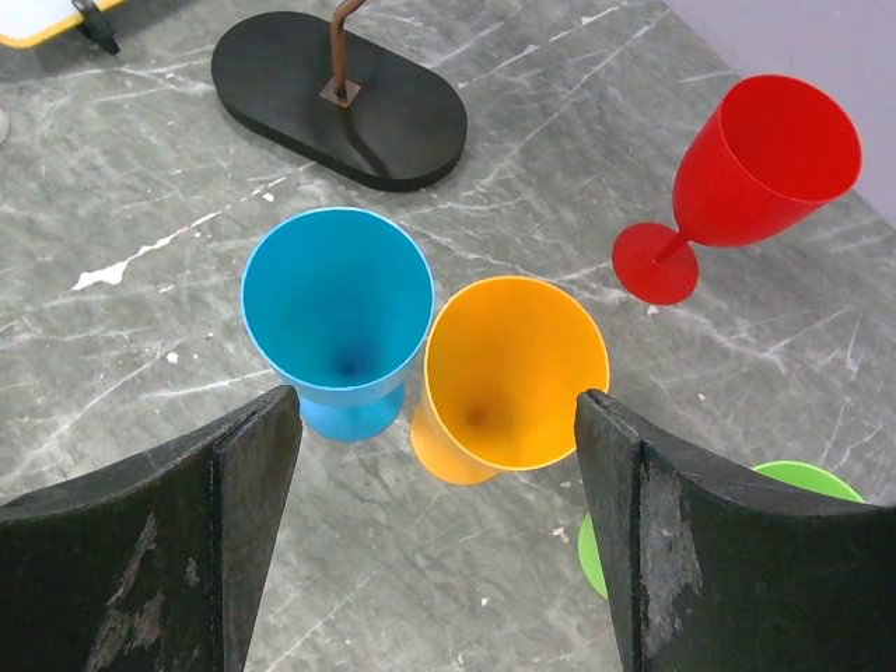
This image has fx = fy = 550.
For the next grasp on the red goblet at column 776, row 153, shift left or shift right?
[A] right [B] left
A
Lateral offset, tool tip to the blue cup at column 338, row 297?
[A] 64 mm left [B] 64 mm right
A
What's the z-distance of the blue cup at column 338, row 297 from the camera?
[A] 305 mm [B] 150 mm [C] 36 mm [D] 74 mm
A
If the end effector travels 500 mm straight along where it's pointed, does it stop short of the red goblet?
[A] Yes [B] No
B
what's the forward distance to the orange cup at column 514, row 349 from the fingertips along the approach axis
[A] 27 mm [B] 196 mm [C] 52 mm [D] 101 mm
D
